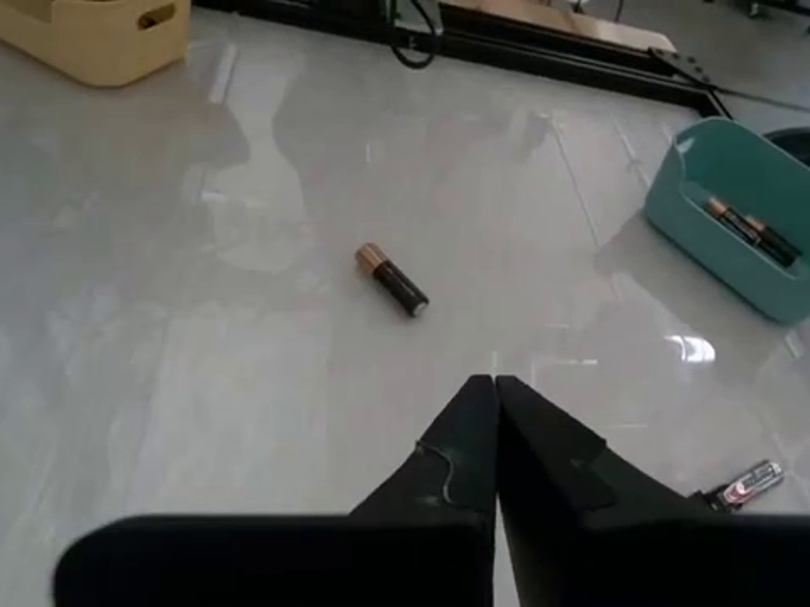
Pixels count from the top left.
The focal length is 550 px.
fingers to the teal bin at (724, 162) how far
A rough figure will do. roughly 16 inches
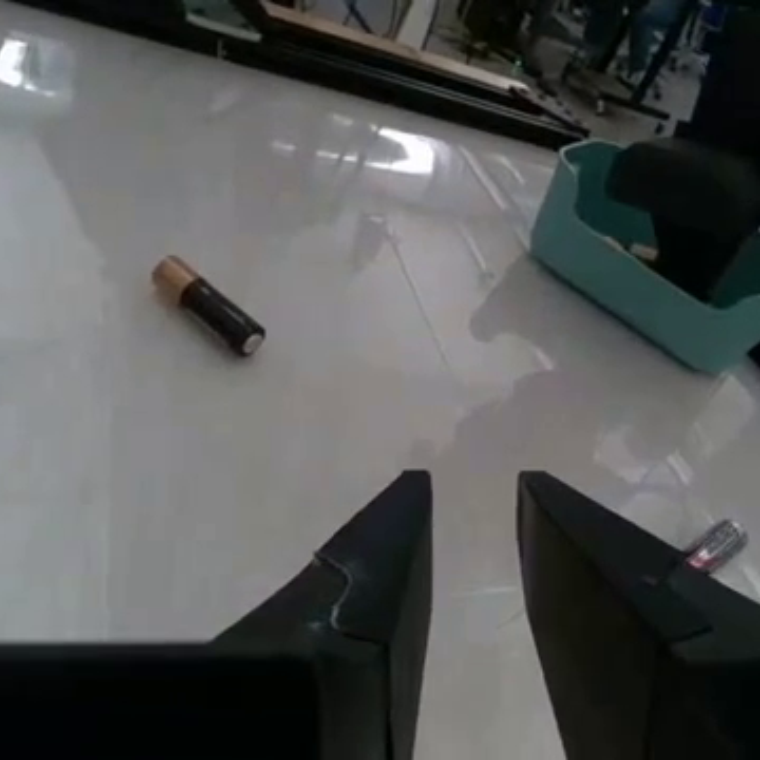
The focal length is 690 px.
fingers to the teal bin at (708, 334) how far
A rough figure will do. roughly 12 inches
